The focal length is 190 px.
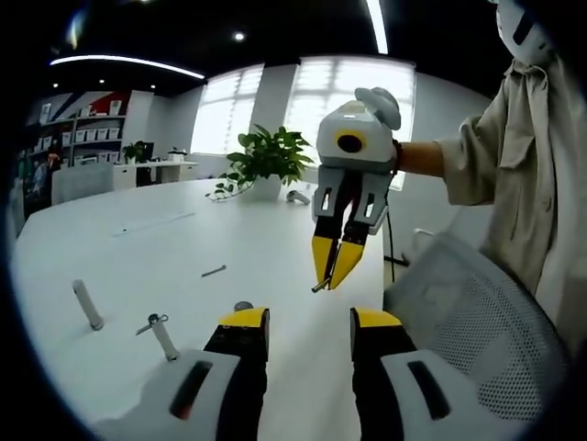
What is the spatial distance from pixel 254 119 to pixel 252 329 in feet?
10.549

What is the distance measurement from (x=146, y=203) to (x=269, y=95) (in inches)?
108.74

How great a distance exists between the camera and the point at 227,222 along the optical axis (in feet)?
1.751

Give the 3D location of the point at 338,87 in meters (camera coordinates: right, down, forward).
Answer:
(0.439, -1.868, 2.164)

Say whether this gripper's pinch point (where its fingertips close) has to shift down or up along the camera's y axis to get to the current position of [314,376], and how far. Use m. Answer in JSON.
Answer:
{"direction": "down", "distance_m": 0.102}

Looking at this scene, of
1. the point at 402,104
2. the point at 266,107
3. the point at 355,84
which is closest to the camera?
the point at 402,104

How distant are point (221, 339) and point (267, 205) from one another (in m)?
0.761

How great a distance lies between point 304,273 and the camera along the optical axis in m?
0.364

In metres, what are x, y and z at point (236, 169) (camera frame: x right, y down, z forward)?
(-0.310, -0.238, 0.787)

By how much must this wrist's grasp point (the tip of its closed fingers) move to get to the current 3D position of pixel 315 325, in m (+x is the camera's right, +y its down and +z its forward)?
(0.008, 0.079, 0.122)

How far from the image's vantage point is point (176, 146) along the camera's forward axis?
363.5 centimetres

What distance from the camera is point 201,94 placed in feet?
10.224

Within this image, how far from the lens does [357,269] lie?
1.350 ft

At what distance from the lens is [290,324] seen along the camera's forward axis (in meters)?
0.231

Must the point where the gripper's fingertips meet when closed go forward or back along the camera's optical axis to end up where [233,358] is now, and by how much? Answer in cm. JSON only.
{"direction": "back", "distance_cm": 6.1}

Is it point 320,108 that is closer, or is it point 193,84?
point 320,108

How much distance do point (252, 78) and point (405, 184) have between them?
3.048 metres

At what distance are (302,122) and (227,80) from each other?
82.44 inches

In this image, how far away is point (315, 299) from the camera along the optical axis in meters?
0.294

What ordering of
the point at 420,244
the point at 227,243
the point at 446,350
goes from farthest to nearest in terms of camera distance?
the point at 420,244 → the point at 227,243 → the point at 446,350

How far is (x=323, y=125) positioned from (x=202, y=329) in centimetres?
26.1

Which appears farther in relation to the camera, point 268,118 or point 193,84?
point 193,84

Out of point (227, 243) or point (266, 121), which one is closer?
point (227, 243)

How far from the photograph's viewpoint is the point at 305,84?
232.2 cm

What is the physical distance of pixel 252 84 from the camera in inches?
104.39

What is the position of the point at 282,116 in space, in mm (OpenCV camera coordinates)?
(-362, -1569, 2506)

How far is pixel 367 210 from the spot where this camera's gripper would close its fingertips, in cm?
11.3
